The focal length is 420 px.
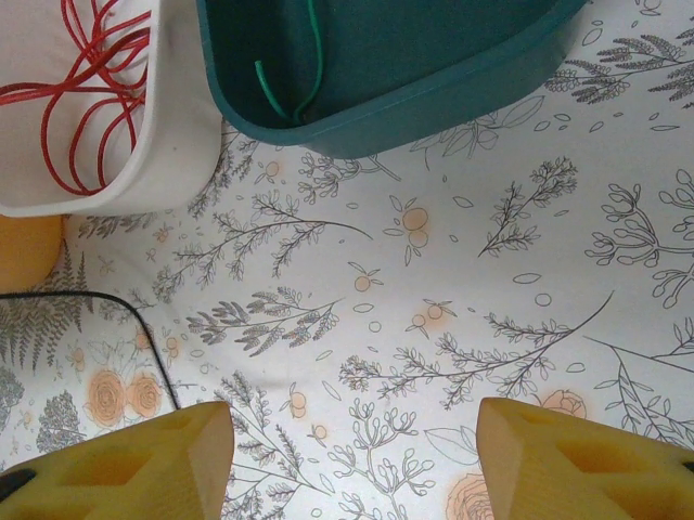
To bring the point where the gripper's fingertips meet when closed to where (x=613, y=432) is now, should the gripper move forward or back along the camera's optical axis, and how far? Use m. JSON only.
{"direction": "back", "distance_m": 0.021}

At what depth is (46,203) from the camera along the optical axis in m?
0.28

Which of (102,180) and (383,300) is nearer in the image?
(383,300)

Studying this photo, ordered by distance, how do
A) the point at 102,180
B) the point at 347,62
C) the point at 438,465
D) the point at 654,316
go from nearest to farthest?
the point at 654,316 < the point at 438,465 < the point at 347,62 < the point at 102,180

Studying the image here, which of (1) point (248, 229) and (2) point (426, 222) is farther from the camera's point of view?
(1) point (248, 229)

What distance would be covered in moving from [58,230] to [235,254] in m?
0.17

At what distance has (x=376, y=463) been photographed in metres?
0.21

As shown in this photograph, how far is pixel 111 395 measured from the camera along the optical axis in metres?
0.29

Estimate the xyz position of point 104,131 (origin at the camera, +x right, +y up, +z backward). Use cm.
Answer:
(-18.4, 9.6, -31.5)

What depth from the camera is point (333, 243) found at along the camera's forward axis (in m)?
0.23

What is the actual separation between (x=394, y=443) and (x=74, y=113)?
0.33m

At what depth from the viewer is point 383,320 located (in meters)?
0.21

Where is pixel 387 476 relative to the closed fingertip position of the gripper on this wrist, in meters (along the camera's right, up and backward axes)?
(0.017, -0.070, -0.111)

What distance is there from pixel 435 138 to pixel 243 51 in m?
0.10

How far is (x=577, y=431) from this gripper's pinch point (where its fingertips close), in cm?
4.4

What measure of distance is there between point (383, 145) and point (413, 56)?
0.05 meters

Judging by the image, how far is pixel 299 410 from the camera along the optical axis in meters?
0.23

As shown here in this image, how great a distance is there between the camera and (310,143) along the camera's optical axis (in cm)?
17.5

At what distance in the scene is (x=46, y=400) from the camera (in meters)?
0.33

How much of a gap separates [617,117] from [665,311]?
0.08 meters

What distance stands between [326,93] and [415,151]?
0.205ft

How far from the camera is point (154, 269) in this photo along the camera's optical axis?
0.938 feet

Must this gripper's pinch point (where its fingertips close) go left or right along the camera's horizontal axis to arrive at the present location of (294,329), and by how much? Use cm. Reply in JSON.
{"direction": "left", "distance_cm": 3.2}

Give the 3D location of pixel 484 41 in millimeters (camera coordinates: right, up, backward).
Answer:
(63, 103, -198)

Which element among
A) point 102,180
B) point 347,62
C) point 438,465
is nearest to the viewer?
point 438,465

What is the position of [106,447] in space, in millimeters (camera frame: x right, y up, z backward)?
(-41, -32, -70)

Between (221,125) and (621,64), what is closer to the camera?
(621,64)
